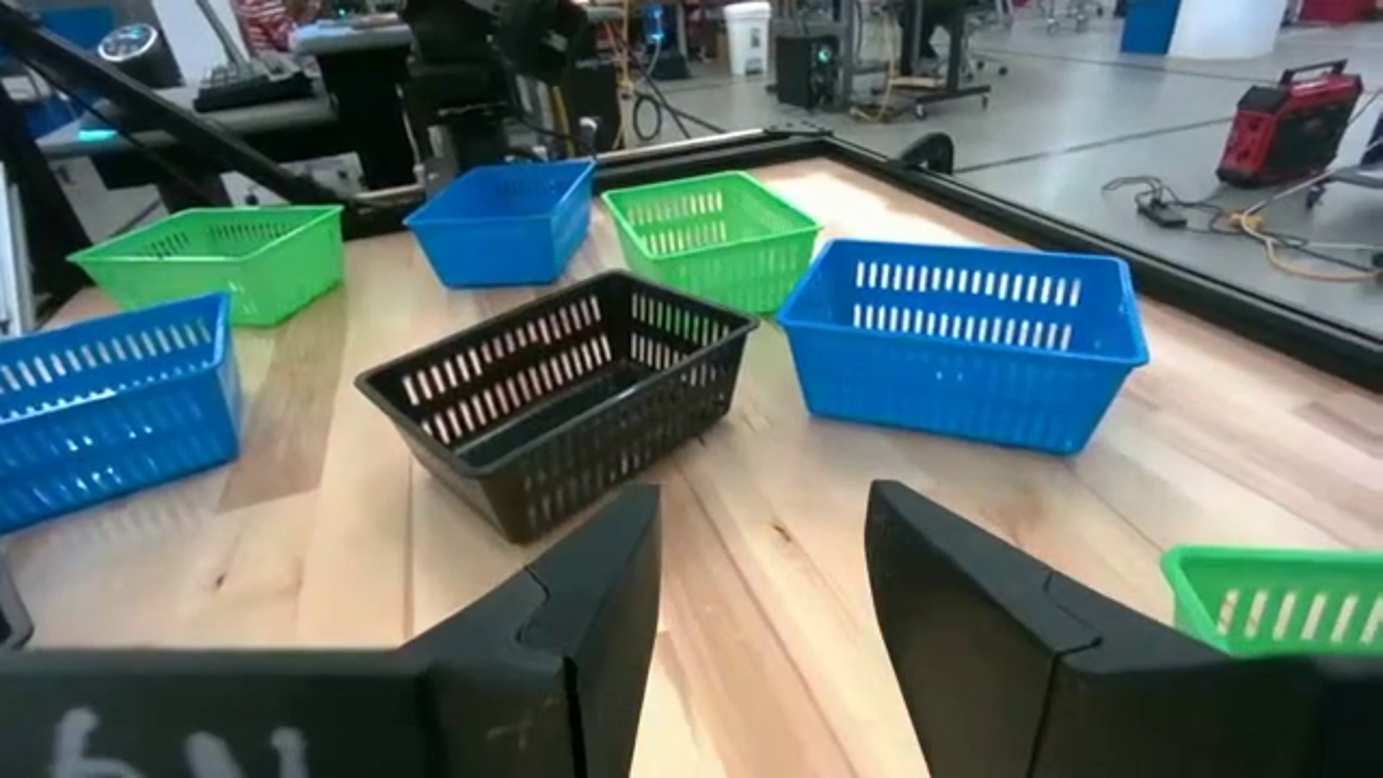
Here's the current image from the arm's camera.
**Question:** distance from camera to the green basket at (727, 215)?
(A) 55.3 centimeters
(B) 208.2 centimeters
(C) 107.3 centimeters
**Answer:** (A)

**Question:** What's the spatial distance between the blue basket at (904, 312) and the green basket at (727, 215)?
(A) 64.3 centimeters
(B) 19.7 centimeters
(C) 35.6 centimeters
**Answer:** (B)

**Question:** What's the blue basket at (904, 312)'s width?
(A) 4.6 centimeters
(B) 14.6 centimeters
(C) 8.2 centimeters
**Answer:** (B)

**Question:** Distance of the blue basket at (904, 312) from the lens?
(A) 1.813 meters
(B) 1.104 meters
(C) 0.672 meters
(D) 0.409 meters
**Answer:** (D)

